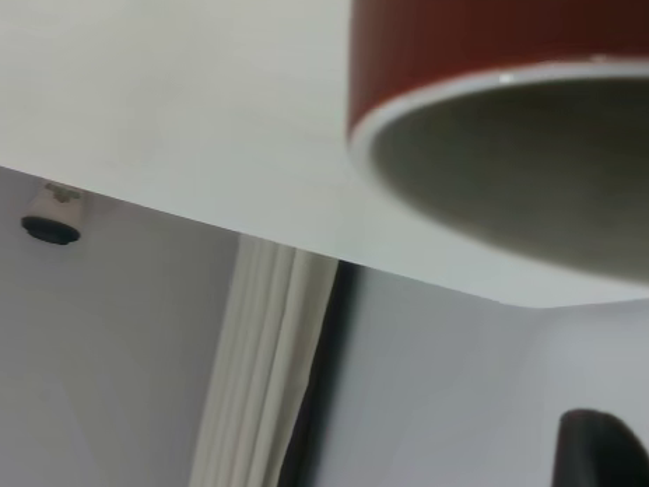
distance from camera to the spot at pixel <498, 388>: 74.6 centimeters
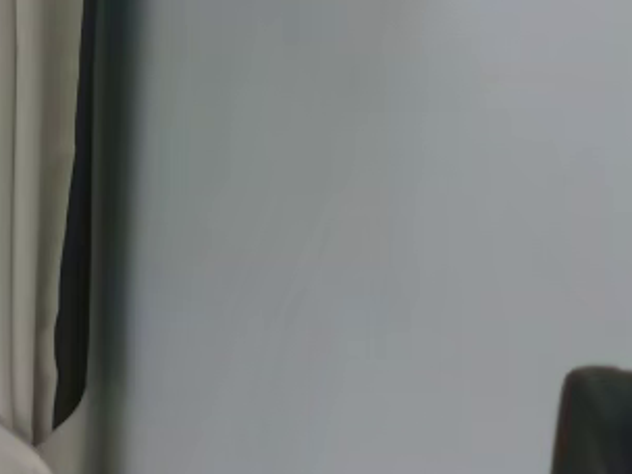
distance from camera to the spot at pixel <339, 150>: 75.6 centimeters
